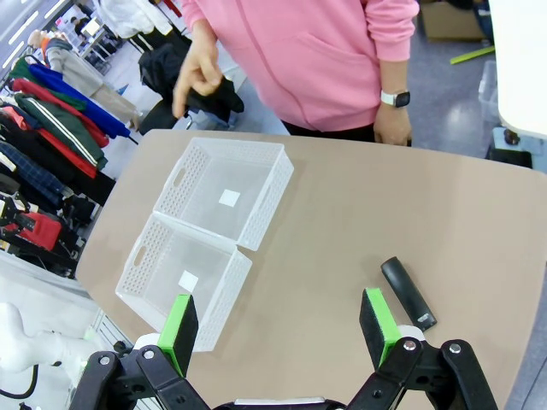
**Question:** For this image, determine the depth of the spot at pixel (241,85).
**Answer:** Approximately 256.5 centimeters.

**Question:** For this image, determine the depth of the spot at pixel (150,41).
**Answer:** Approximately 211.9 centimeters.

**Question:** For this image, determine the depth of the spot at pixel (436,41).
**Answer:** Approximately 176.5 centimeters.

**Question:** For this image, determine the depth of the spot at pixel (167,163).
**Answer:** Approximately 89.4 centimeters.

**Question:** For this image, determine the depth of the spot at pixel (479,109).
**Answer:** Approximately 140.9 centimeters.

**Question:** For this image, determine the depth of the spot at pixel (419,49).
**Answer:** Approximately 180.6 centimeters.

